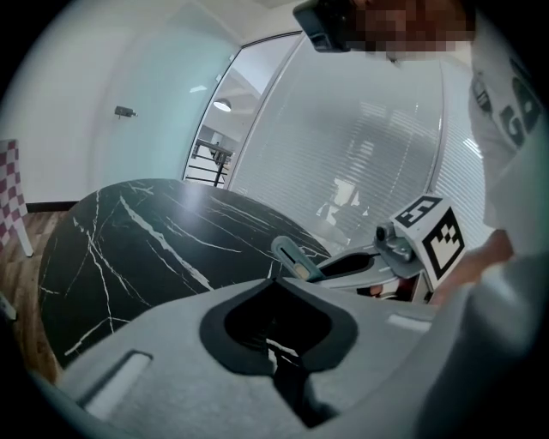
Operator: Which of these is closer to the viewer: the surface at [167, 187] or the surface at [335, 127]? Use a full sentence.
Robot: Of the surface at [167, 187] and the surface at [335, 127], the one in front from the camera's view is the surface at [167, 187].
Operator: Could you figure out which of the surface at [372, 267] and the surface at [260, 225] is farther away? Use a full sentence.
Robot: Comparing the surface at [260, 225] and the surface at [372, 267], the more distant object is the surface at [260, 225].
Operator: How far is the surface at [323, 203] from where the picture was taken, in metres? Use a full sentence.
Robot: The surface at [323, 203] is at a depth of 0.642 m.
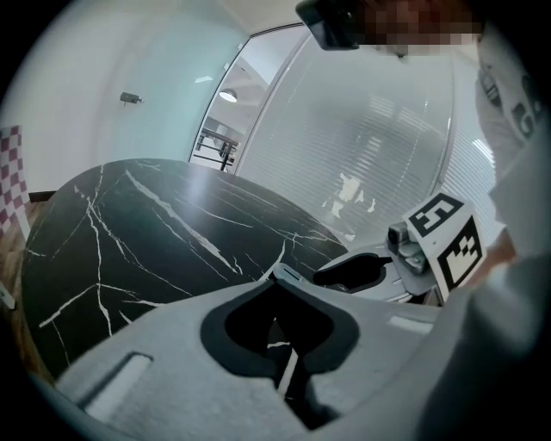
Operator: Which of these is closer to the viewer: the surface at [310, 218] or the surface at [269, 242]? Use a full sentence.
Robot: Of the surface at [310, 218] and the surface at [269, 242], the one in front from the camera's view is the surface at [269, 242].
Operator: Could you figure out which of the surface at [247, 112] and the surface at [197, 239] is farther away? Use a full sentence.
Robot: Comparing the surface at [197, 239] and the surface at [247, 112], the more distant object is the surface at [247, 112].
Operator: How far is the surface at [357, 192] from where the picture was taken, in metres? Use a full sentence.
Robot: The surface at [357, 192] is at a depth of 0.563 m.
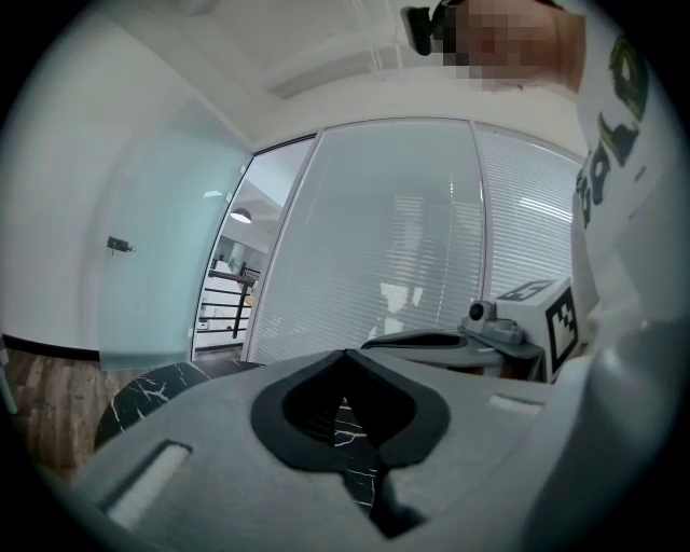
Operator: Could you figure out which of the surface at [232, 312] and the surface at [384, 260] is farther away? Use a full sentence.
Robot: Comparing the surface at [384, 260] and the surface at [232, 312], the more distant object is the surface at [232, 312].
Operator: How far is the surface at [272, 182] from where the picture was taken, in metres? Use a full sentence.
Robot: The surface at [272, 182] is at a depth of 1.936 m.
